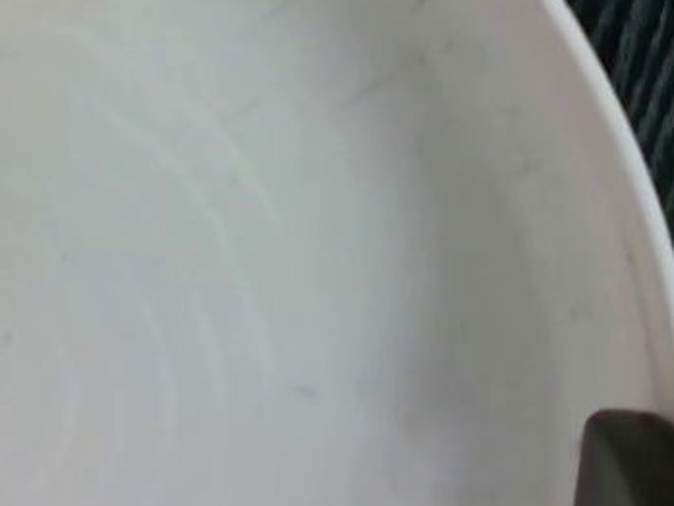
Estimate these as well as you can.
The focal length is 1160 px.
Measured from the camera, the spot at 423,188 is 5.8 in away.
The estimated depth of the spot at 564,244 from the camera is 5.8 in.
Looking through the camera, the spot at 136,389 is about 5.8 in away.
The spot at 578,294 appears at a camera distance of 5.8 in.
